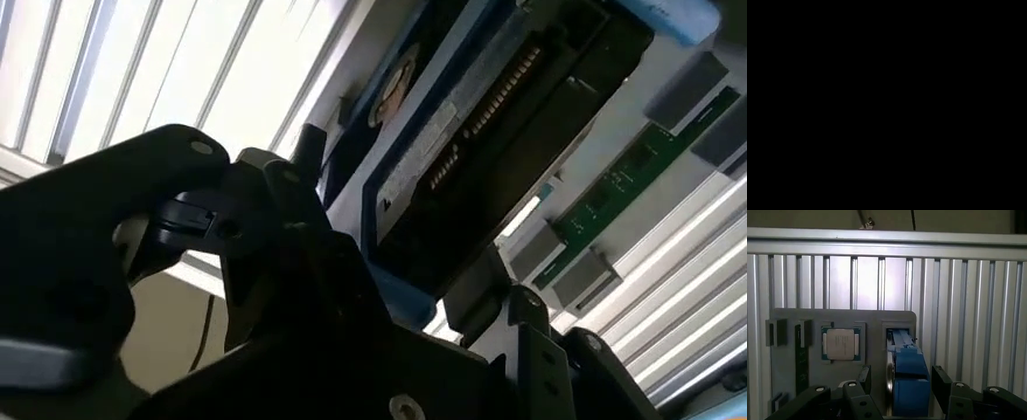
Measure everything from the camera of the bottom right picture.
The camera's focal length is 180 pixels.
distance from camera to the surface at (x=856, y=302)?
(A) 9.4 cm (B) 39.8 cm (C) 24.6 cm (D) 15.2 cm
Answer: C
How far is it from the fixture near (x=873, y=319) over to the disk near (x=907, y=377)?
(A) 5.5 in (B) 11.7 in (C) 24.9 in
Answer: A
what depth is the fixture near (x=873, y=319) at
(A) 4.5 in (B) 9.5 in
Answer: B
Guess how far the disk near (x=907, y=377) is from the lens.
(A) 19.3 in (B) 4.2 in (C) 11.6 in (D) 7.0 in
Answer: B
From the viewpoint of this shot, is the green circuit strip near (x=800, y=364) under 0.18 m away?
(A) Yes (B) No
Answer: B
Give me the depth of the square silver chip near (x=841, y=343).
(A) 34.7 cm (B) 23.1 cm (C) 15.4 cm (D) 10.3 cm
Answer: B
